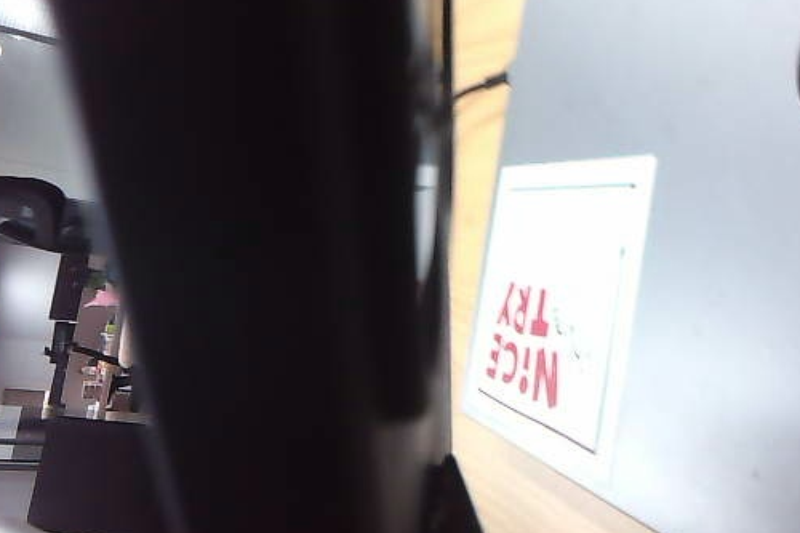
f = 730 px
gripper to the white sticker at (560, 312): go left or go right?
right
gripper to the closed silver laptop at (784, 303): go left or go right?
right
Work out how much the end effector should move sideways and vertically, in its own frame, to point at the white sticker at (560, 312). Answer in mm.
right by 34 / down by 68
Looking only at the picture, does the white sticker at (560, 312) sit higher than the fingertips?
yes
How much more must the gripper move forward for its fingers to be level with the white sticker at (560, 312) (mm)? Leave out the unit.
117
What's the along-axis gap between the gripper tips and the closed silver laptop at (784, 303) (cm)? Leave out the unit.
6.1
